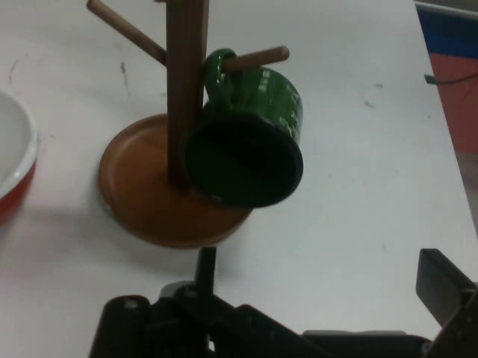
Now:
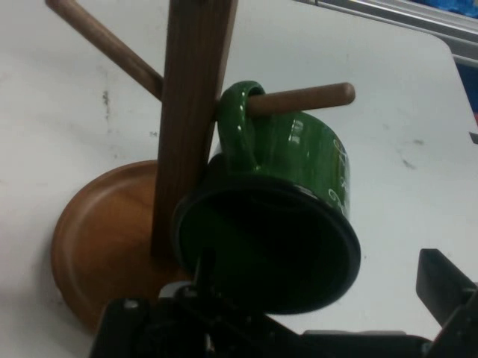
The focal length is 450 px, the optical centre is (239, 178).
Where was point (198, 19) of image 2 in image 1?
[185, 15]
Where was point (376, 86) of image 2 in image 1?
[346, 41]
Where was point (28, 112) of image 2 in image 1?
[65, 84]
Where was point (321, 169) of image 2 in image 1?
[276, 105]
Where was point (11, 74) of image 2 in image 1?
[47, 55]
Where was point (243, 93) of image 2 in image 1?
[219, 57]
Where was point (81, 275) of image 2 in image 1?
[121, 196]
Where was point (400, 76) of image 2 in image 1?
[368, 31]
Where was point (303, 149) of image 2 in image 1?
[266, 93]
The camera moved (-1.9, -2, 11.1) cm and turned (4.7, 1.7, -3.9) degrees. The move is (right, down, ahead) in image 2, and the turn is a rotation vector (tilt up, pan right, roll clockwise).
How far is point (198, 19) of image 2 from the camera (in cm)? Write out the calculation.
In image 1: (185, 15)
Lens distortion: small
With the camera's turn undone = (185, 15) rotated by (-4.7, -1.7, 3.9) degrees = (183, 51)
Parallax in y = 51 - 19 = 32 px
Pixels from centre = 51 - 178 = -127 px
Depth = (focal length · move down - pixels from centre · move ahead) / parallax = (450 · (-2) - (-127) · 11.1) / 32 = (-900 - (-1409.7)) / 32 = 509.7 / 32 = 15.9 cm
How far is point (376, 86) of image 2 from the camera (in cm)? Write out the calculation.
In image 1: (346, 41)
Lens distortion: small
With the camera's turn undone = (346, 41) rotated by (-4.7, -1.7, 3.9) degrees = (338, 88)
Parallax in x = 338 - 376 = -38 px
Pixels from centre = 338 - 239 = 99 px
Depth = (focal length · move right - pixels from centre · move ahead) / parallax = (450 · (-1.9) - 99 · 11.1) / (-38) = (-855 - 1098.9) / (-38) = -1953.9 / (-38) = 51.4 cm
